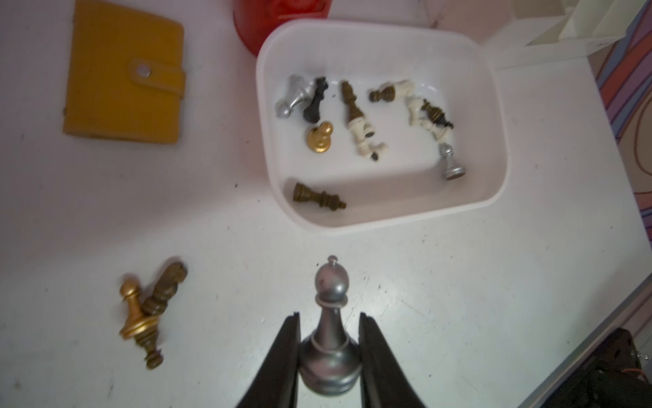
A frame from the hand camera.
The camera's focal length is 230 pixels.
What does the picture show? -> A gripper is over a white table with a white tray of small chess pieces, a few more pieces lying outside it, a mustard-yellow wallet or notebook, and part of a red object.
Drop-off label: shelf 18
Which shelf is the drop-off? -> The drop-off is shelf 18.
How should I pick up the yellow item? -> Grip it gently across its edges, keeping the snap strap closed.
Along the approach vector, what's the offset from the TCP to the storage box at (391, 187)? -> 0.181 metres
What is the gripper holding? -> It appears to be holding a silver chess piece that looks like a pawn, between its two dark fingers.
